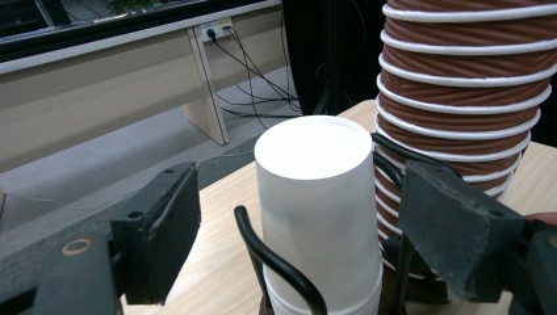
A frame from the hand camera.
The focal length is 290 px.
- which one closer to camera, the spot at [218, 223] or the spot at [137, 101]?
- the spot at [218, 223]
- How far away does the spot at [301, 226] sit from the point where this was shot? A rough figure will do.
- approximately 13 cm
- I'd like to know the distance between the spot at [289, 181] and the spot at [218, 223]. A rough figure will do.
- approximately 22 cm
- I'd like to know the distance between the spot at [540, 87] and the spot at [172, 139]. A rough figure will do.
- approximately 197 cm
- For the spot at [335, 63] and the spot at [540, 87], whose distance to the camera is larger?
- the spot at [335, 63]
